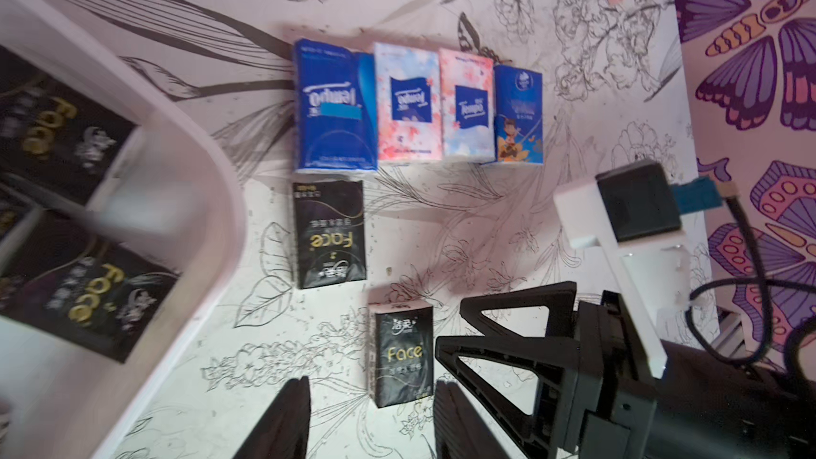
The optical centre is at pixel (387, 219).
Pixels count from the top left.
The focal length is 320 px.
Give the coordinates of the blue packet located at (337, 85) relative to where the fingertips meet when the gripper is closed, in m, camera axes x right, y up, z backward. (-0.022, 0.126, -0.099)
